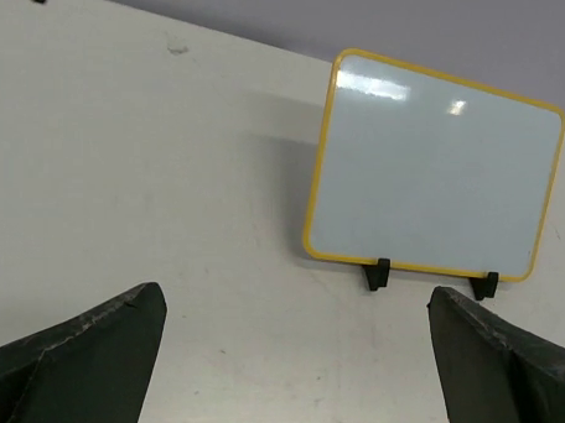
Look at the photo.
how much deeper in the frame is the point at (17, 264) than the point at (102, 367)
(A) 0.173 metres
(B) 0.316 metres
(C) 0.095 metres
=> B
Using depth, how far is the point at (371, 171) from the point at (545, 29)?
(A) 1.643 metres
(B) 0.794 metres
(C) 0.185 metres
(D) 0.383 metres
=> D
Judging from the image, how far is the point at (281, 139) from the point at (102, 367)?
(A) 0.507 metres
(B) 0.317 metres
=> A
